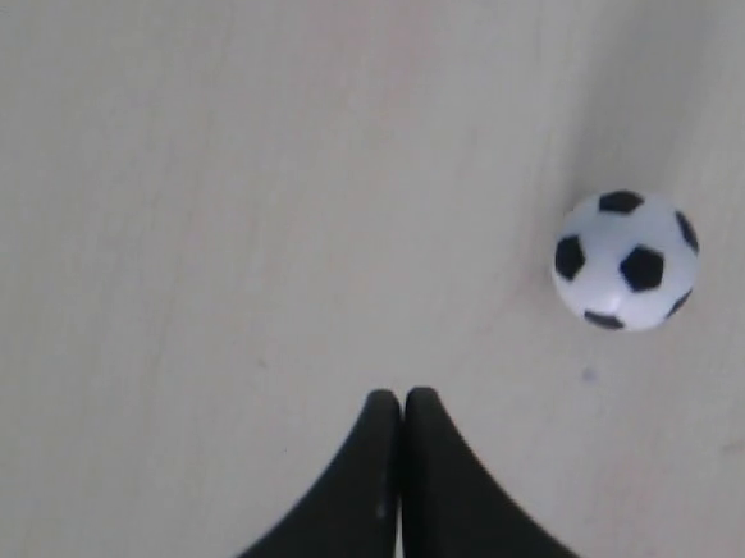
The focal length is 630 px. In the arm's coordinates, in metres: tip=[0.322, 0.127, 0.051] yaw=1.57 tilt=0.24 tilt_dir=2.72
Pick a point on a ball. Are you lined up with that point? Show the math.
Ball: at (626, 260)
Spot straight below the gripper: (380, 350)
Error right in the image ≈ 0.054 m
Error up in the image ≈ 0.030 m
Image right, in the arm's axes = (cos(yaw), sin(yaw)) = (cos(1.57), sin(1.57)) = (0.001, 1.000)
Image up, in the arm's axes = (-sin(yaw), cos(yaw)) = (-1.000, 0.001)
Move = error right × image right + error up × image up = 0.054 × (0.001, 1.000) + 0.030 × (-1.000, 0.001) = (-0.030, 0.054) m
Target = tip + move = (0.322, 0.127) + (-0.030, 0.054) = (0.292, 0.181) m
Length of the move = √((-0.030)² + 0.054²) = 0.062 m
Lined up (within 0.02 m)? 0.062 ≥ 0.02, so no
